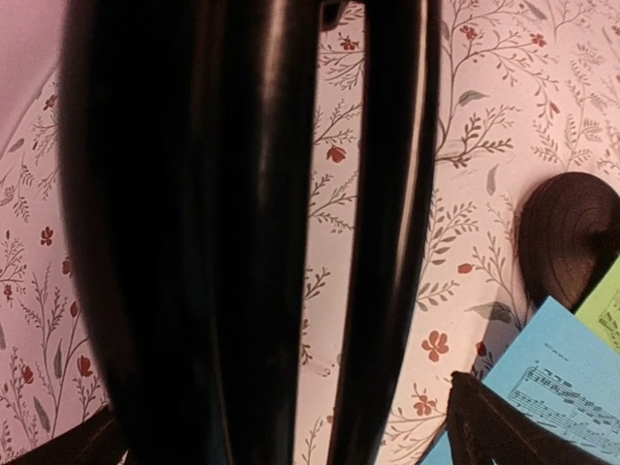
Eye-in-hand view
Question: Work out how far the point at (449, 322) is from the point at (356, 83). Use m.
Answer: Straight line: 0.167 metres.

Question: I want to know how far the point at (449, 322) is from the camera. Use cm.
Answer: It's 17.3 centimetres away.

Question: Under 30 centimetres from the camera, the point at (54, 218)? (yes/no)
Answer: yes

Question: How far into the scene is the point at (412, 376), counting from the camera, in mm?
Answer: Depth: 167 millimetres.

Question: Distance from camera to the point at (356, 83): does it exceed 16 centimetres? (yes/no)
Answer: yes

